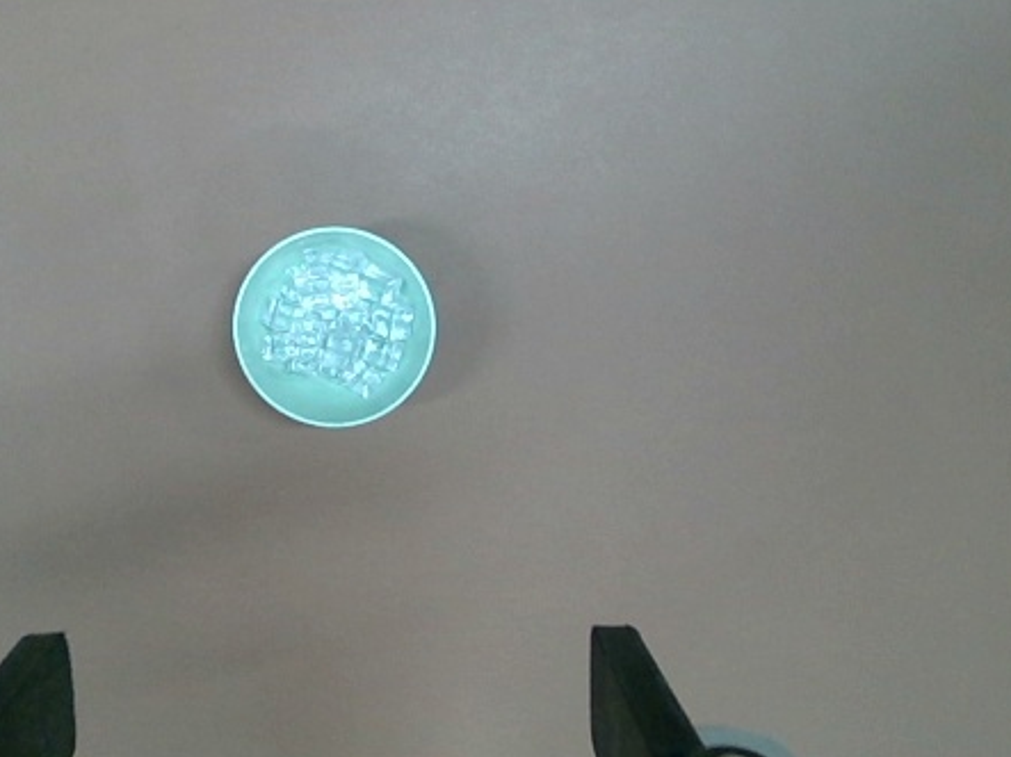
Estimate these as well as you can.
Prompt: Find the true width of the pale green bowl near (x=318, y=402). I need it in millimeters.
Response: 135 millimeters

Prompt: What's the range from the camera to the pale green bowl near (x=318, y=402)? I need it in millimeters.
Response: 612 millimeters

